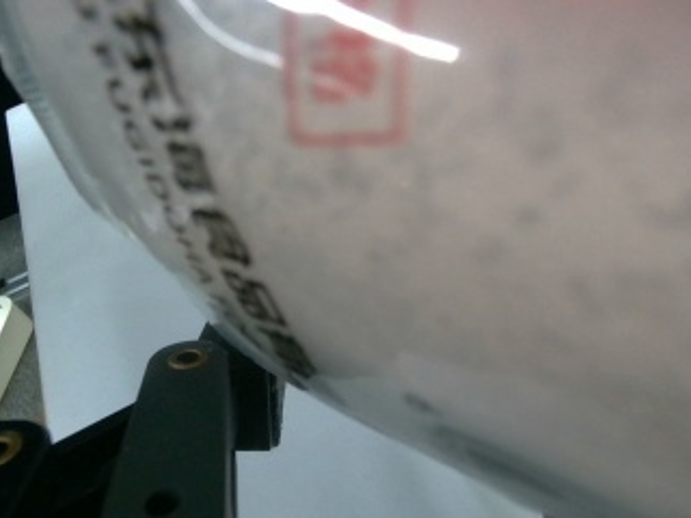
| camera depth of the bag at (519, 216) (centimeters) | 4.5 |
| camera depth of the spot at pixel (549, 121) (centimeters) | 4.2 |
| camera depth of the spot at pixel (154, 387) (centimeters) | 7.1 |
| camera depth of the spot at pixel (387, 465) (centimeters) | 14.9 |
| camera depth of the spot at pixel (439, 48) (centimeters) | 4.5 |
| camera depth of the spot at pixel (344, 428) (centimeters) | 15.8 |
